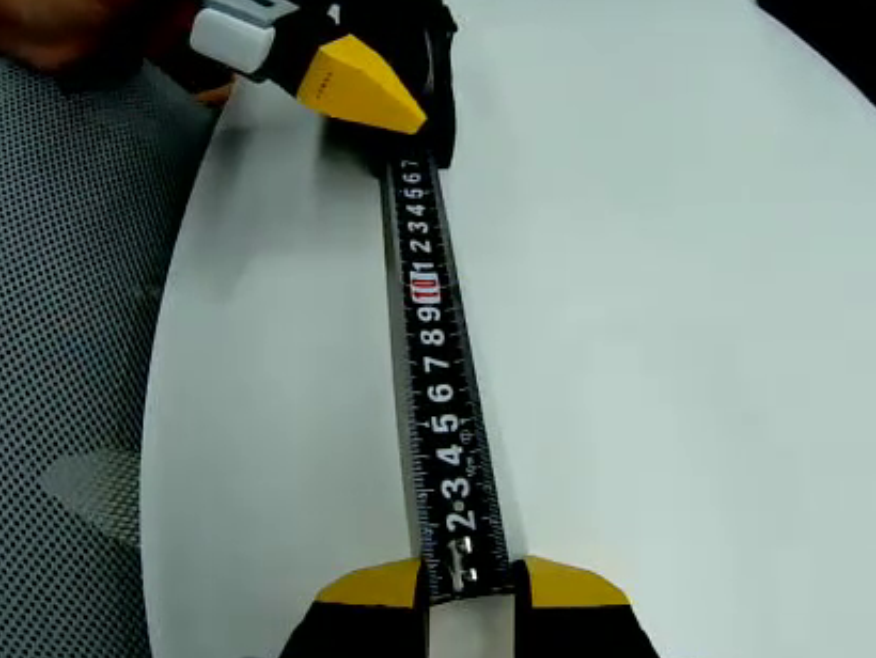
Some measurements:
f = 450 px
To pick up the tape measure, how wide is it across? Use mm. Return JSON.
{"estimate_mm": 22}
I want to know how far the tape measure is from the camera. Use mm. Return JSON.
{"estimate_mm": 121}
